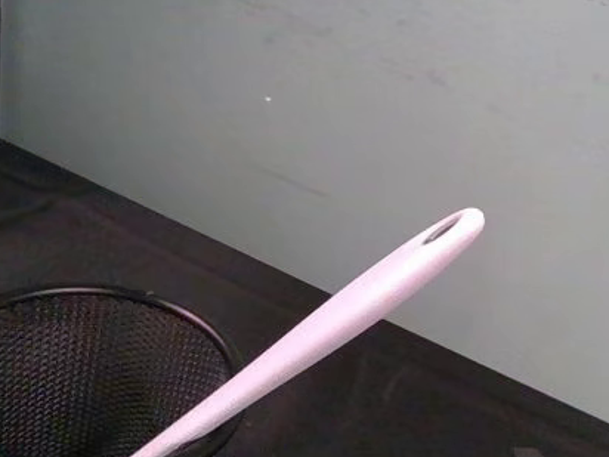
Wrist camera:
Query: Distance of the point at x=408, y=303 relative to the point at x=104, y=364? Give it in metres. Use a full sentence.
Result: The direct distance between the point at x=104, y=364 and the point at x=408, y=303 works out to 0.593 m.
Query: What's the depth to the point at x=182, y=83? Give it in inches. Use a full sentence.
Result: Along the camera's viewing axis, the point at x=182, y=83 is 31.3 in out.
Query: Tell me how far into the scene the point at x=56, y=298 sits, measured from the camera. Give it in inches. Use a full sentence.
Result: From the viewpoint of this photo, the point at x=56, y=298 is 7.8 in away.
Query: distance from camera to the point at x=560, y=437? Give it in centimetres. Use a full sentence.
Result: Seen from the camera, the point at x=560, y=437 lies at a depth of 36.0 cm.
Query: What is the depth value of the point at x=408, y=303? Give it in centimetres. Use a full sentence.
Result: Measured from the camera, the point at x=408, y=303 is 76.5 cm away.
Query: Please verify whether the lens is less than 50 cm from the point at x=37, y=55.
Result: no
